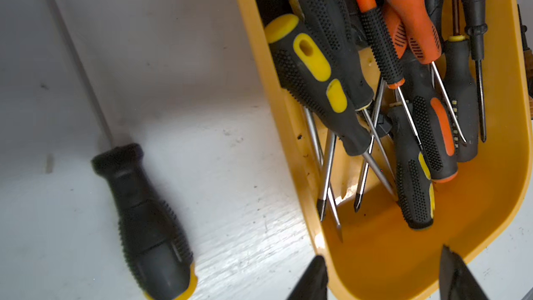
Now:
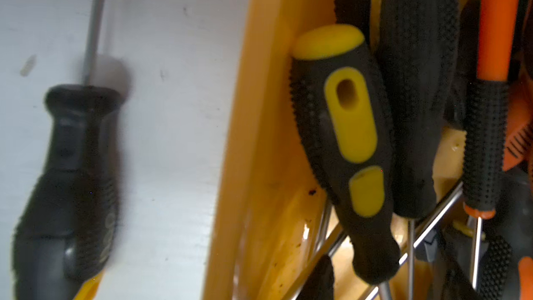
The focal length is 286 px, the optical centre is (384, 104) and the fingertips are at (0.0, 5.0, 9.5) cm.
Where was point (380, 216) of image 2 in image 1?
[348, 109]
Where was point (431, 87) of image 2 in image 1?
[341, 27]
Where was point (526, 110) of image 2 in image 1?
[395, 17]
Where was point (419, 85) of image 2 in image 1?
[335, 28]
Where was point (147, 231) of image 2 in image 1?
[205, 225]
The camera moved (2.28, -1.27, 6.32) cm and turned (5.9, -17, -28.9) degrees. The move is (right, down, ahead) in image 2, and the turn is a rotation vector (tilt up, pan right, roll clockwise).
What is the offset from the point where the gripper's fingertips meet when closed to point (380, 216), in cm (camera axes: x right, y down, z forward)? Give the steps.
In image 1: (348, 109)
Lens distortion: small, but non-square pixels can throw off triangulation
Estimated depth ≈ 8.6 cm
Right of the camera ≈ -0.1 cm
Down from the camera ≈ 3.1 cm
From the fingertips = (right, down, depth) - fingertips = (-0.1, 3.1, 8.6) - (0.0, 5.0, 9.5) = (-0.1, -1.9, -0.9) cm
Is that point where the fingertips would close? no
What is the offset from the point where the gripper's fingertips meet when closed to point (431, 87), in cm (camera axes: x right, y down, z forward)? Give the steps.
In image 1: (341, 27)
Lens distortion: small, but non-square pixels can throw off triangulation
Estimated depth ≈ 8.0 cm
Right of the camera = (x - centre x) * depth / focal length = (431 - 384) * 8.0 / 286 = 1.3 cm
Down from the camera = (y - centre y) * depth / focal length = (87 - 104) * 8.0 / 286 = -0.5 cm
From the fingertips = (right, down, depth) - fingertips = (1.3, -0.5, 8.0) - (0.0, 5.0, 9.5) = (1.3, -5.5, -1.5) cm
Is that point where the fingertips would close? no
